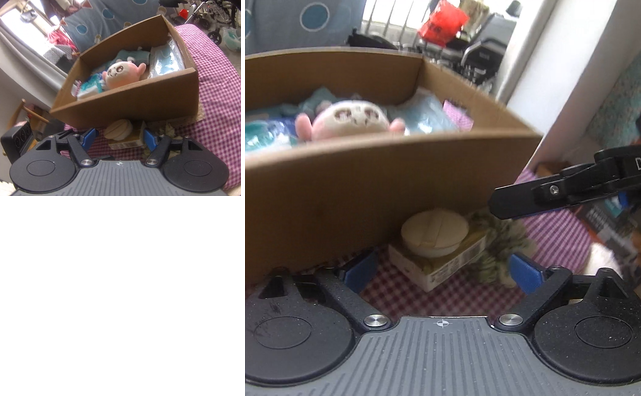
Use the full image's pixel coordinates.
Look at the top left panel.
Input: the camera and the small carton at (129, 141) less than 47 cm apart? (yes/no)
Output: yes
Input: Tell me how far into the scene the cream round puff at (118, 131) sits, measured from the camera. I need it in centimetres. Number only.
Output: 19.9
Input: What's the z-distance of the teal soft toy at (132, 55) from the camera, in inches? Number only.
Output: 13.2
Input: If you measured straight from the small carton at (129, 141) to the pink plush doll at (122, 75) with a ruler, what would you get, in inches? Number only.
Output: 5.9
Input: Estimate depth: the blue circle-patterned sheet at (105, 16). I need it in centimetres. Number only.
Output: 124.8
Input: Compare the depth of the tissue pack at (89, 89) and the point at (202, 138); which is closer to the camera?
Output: point at (202, 138)
